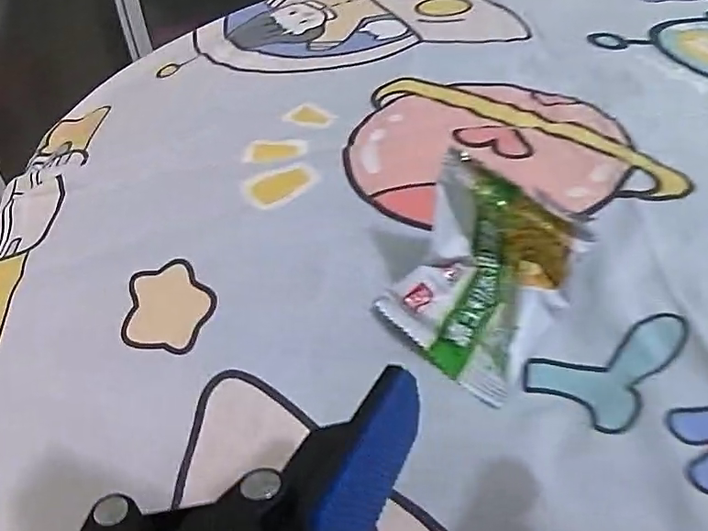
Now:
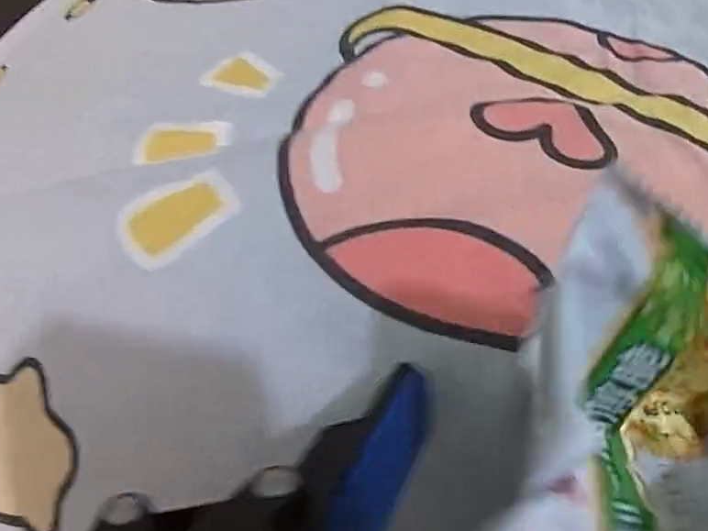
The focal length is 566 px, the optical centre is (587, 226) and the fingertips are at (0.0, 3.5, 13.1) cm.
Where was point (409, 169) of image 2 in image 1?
[418, 161]
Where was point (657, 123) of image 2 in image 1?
[558, 136]
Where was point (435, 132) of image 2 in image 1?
[432, 143]
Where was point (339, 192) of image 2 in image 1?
[380, 172]
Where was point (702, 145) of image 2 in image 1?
[584, 145]
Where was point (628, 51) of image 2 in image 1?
[548, 100]
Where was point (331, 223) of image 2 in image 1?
[376, 186]
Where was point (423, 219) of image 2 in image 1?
[428, 183]
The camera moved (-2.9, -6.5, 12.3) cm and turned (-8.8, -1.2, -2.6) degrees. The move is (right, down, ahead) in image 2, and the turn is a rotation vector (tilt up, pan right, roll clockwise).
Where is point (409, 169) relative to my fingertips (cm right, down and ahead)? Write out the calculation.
Same point in image 1: (418, 161)
Lens distortion: small
With the camera's turn undone = (418, 161) rotated by (8.8, 1.2, 2.6) degrees = (431, 64)
Parallax in y = 64 - 169 = -105 px
Pixels from centre = 64 - 226 = -162 px
Depth = (focal length * move down - pixels from centre * move ahead) / parallax = (566 * (-6.5) - (-162) * 12.3) / (-105) = (-3679 - (-1992.6)) / (-105) = -1686.4 / (-105) = 16.1 cm
Right of the camera ~ -5.3 cm
Down from the camera ~ -1.7 cm
From the fingertips = (right, down, depth) - fingertips = (-5.3, -1.7, 16.1) - (0.0, 3.5, 13.1) = (-5.3, -5.2, 3.0) cm
Would closing now pinch that exact spot? no
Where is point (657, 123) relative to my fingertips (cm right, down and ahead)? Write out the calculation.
Same point in image 1: (558, 136)
Lens distortion: small
With the camera's turn undone = (558, 136) rotated by (8.8, 1.2, 2.6) degrees = (575, 43)
Parallax in x = 575 - 657 = -82 px
Pixels from centre = 575 - 587 = -12 px
Depth = (focal length * move right - pixels from centre * move ahead) / parallax = (566 * (-2.9) - (-12) * 12.3) / (-82) = (-1641.4 - (-147.6)) / (-82) = -1493.8 / (-82) = 18.2 cm
Right of the camera = (x - centre x) * depth / focal length = (657 - 587) * 18.2 / 566 = 2.3 cm
Down from the camera = (y - centre y) * depth / focal length = (123 - 226) * 18.2 / 566 = -3.3 cm
From the fingertips = (right, down, depth) - fingertips = (2.3, -3.3, 18.2) - (0.0, 3.5, 13.1) = (2.3, -6.8, 5.1) cm
Would closing now pinch that exact spot? no
